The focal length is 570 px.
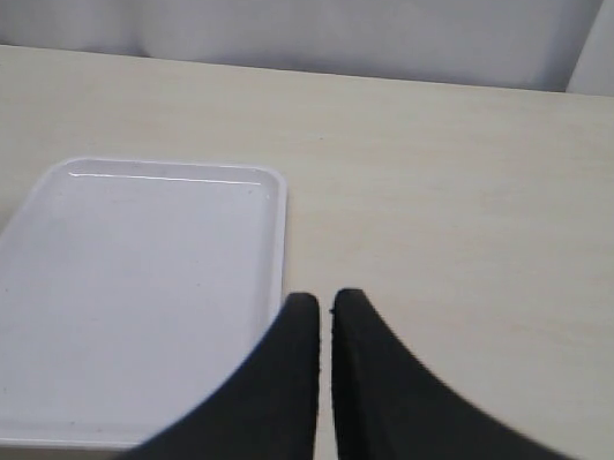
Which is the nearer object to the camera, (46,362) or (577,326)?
(46,362)

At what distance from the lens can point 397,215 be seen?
0.471 meters

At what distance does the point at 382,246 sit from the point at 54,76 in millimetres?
438

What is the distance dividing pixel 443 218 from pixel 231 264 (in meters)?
0.182

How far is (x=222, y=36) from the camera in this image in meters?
0.691

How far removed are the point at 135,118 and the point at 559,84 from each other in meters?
0.507

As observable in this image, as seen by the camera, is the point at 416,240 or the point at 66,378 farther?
the point at 416,240

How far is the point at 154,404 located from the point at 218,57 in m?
0.501

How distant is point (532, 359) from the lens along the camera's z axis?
0.360 meters

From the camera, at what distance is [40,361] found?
335 mm

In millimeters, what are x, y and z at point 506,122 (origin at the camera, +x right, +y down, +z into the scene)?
(218, -118, 622)

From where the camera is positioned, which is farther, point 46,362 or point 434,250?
point 434,250

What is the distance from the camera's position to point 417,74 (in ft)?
2.336

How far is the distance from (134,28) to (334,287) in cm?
46.9

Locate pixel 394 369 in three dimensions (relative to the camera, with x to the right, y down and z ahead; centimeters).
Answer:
(1.3, 2.0, 8.4)

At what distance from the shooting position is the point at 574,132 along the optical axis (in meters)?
0.615

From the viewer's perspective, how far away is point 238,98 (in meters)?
0.626

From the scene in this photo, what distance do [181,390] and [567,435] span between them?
0.214m

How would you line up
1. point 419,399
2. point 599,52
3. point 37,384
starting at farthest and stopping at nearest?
point 599,52, point 37,384, point 419,399

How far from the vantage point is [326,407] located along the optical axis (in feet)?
1.087

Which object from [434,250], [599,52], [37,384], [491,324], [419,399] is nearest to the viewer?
[419,399]

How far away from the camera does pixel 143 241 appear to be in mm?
422

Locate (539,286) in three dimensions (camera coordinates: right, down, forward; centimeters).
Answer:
(16.7, 4.0, 41.3)
